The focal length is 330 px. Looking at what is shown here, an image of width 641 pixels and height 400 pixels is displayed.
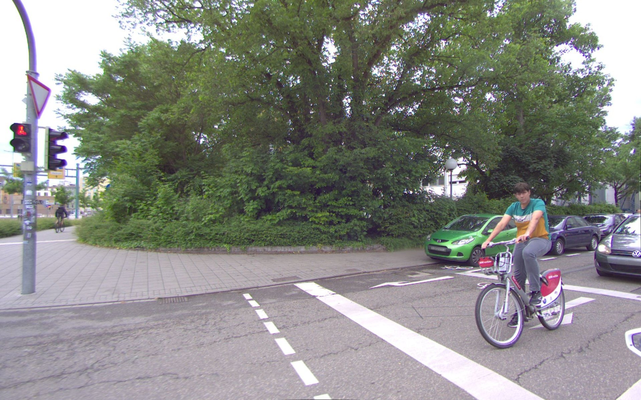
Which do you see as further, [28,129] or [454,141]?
[454,141]

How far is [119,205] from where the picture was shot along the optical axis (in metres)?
13.9

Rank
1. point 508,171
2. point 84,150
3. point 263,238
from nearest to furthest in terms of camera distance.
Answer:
1. point 263,238
2. point 508,171
3. point 84,150

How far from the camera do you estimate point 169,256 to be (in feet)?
30.9

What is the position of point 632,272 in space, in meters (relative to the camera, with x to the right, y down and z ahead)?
(6.81, 1.47, 7.22)

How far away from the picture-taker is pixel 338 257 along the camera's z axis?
976 centimetres

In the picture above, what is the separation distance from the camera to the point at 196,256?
950cm

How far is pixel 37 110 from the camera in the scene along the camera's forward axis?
6.64 meters

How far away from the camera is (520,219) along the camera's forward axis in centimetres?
403

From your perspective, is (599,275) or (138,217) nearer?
(599,275)

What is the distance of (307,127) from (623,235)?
1115cm

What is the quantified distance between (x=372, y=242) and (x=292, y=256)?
12.8ft

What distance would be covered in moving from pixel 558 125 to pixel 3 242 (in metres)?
26.2

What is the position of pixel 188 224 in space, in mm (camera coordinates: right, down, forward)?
(-4920, 782, 12003)

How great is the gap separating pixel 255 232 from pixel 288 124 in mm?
5478

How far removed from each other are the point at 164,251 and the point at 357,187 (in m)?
6.90

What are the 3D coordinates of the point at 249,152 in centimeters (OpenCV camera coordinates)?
(-269, -176, 1205)

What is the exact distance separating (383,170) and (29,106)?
9731mm

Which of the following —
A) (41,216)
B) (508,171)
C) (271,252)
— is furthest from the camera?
(41,216)

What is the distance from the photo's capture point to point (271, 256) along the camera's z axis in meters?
9.81

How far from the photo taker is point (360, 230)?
12428 millimetres

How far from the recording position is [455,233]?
9631 mm

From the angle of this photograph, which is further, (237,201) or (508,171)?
(508,171)
